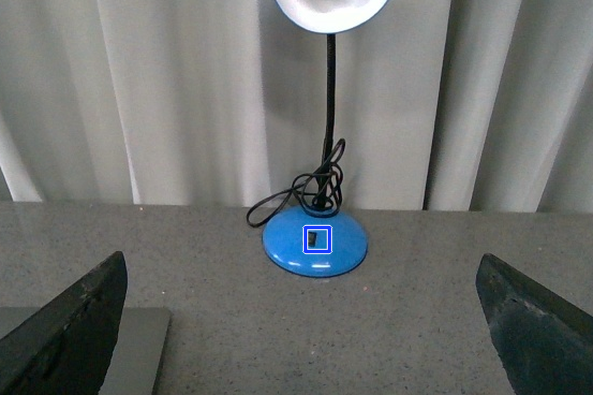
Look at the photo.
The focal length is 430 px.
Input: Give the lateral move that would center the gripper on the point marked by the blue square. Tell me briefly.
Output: Estimate: 0.064 m right.
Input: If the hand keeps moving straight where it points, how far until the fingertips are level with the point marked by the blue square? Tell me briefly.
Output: 0.339 m from the fingertips.
